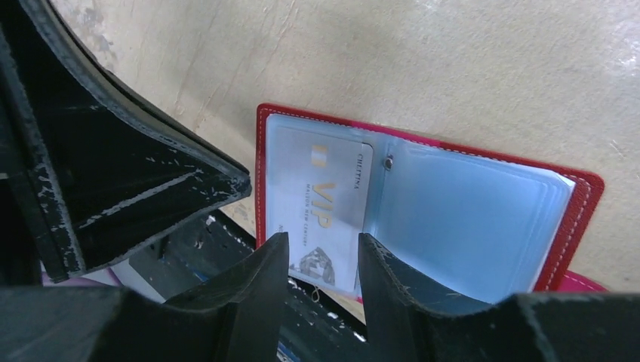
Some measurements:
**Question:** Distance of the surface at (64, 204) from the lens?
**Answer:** 98 mm.

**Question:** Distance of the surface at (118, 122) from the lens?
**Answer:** 107 mm.

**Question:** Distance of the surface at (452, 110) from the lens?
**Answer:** 135 mm.

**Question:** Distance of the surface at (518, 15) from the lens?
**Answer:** 114 mm.

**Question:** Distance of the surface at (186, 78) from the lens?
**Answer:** 211 mm.

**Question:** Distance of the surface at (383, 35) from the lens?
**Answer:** 140 mm.

